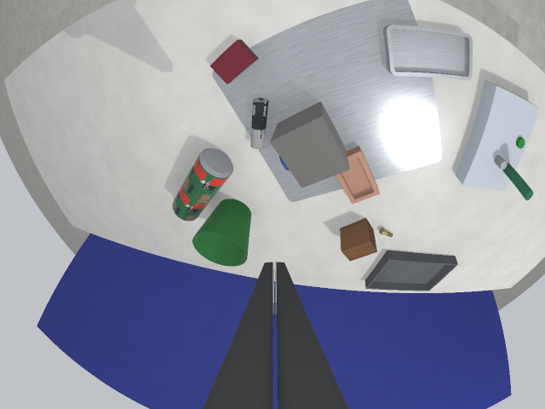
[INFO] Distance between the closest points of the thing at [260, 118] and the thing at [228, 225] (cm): 11
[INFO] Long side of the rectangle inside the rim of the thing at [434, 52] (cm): 10
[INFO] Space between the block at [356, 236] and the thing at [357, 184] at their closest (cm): 5
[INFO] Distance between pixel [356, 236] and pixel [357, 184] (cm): 9
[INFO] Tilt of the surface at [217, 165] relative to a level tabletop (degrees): 90
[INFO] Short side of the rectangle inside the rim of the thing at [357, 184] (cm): 3
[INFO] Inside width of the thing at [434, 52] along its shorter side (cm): 5
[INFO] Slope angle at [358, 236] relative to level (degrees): 90
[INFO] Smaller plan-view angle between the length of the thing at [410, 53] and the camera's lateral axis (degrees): 14
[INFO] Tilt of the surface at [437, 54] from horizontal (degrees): 0
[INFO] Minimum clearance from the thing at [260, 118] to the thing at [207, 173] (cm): 4
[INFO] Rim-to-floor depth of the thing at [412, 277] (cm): 2
